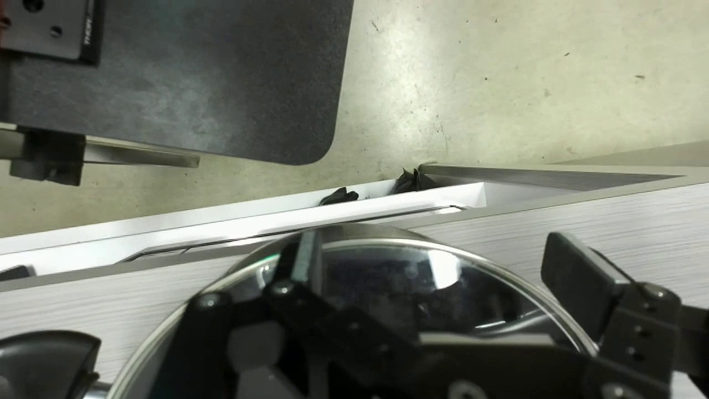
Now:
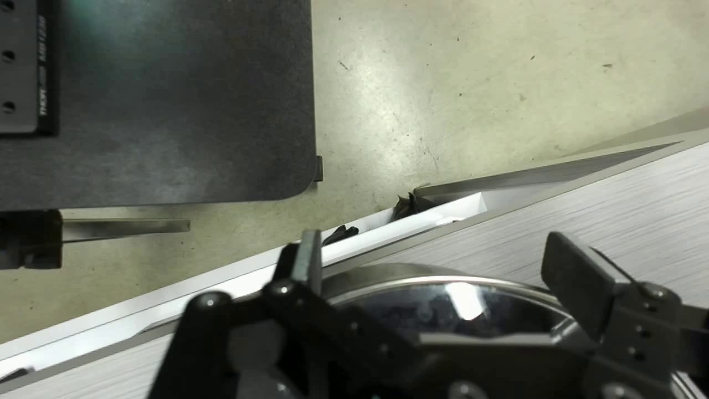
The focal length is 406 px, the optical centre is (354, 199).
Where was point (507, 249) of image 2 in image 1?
[495, 247]
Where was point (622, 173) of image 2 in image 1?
[618, 197]
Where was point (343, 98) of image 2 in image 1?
[368, 60]
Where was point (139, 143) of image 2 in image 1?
[172, 87]
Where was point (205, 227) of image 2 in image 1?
[211, 163]
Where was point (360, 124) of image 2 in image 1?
[380, 90]
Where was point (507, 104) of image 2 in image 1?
[530, 97]
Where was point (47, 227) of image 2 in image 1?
[71, 146]
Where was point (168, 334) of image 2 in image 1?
[171, 266]
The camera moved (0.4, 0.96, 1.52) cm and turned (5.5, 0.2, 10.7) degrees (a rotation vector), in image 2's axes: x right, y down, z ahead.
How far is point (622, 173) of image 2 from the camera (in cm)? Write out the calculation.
In image 1: (618, 197)
Lens distortion: small
Corrected for the turn = (618, 197) rotated by (-5.5, -0.2, -10.7) degrees = (614, 187)
Parallax in y = 187 - 173 = 14 px
Pixels from centre = 187 - 199 = -12 px
Depth = (focal length × move down - pixels from centre × move ahead) / parallax = (406 × 0.96 - (-12) × 1.52) / 14 = (389.76 - (-18.24)) / 14 = 408 / 14 = 29.1 cm
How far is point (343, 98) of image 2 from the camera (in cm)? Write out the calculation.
In image 1: (368, 60)
Lens distortion: small
Corrected for the turn = (368, 60) rotated by (-5.5, -0.2, -10.7) degrees = (344, 102)
Parallax in y = 102 - 98 = 4 px, too small to triangulate
Depth by eye ≈ 134.1 cm
